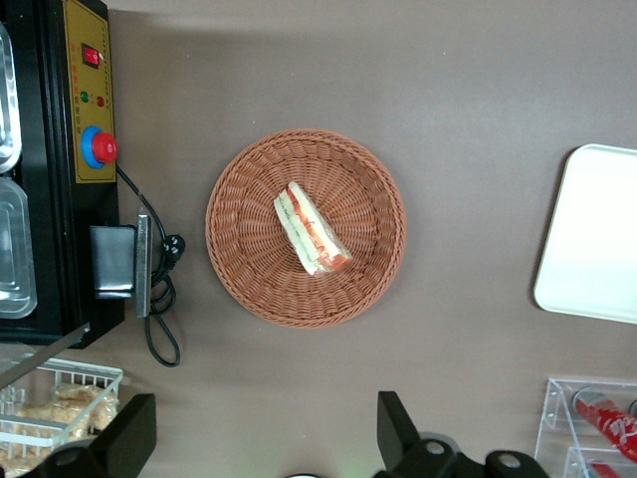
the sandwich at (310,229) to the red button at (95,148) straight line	30.2 centimeters
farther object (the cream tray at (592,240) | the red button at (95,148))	The cream tray
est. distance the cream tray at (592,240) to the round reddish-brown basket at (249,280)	54.4 centimeters
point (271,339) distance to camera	64.6 centimeters
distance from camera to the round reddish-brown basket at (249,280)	59.6 centimeters
